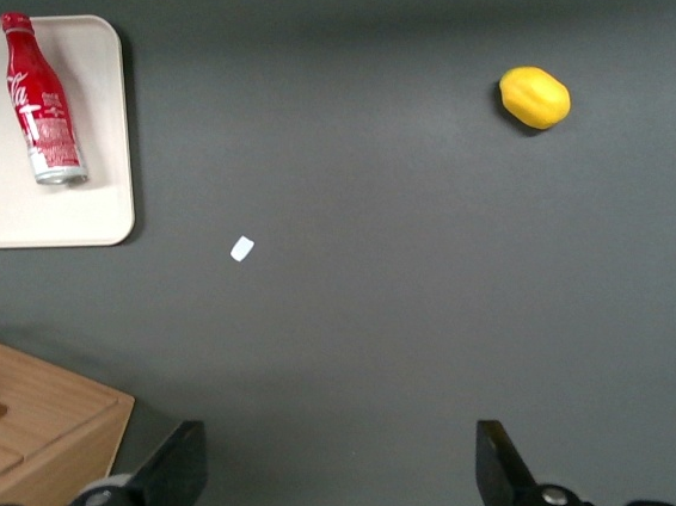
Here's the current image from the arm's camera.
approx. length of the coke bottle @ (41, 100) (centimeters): 19.1
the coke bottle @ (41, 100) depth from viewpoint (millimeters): 508
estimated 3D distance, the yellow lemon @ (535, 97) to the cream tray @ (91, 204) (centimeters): 53.4
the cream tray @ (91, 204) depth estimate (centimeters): 56.2
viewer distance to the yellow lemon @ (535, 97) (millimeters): 487
